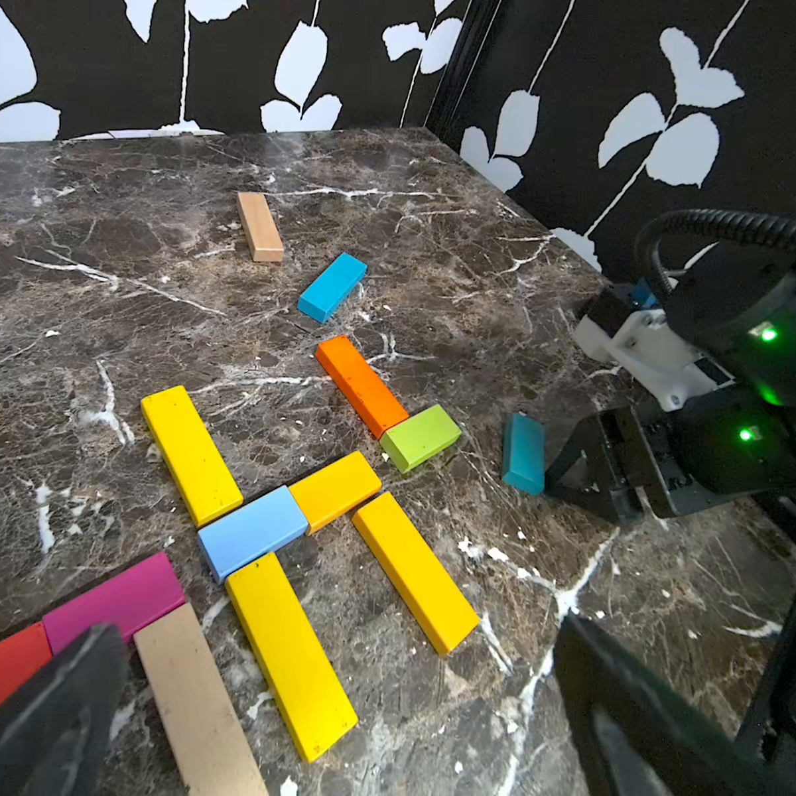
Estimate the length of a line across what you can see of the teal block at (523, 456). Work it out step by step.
Actual span: about 6.4 cm
Edges: (521, 491), (526, 416)
Span in the image = sqrt((526 - 521)^2 + (491 - 416)^2) = 75 px
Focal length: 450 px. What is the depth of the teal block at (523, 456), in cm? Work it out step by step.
Distance from the camera = focal length * actual span / span in the image = 450 * 6.4 / 75 = 38.4 cm
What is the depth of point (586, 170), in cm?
66.0
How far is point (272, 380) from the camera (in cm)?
35.4
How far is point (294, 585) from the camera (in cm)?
26.6
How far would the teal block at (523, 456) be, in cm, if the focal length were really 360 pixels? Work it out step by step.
Distance from the camera = focal length * actual span / span in the image = 360 * 6.4 / 75 = 30.7 cm
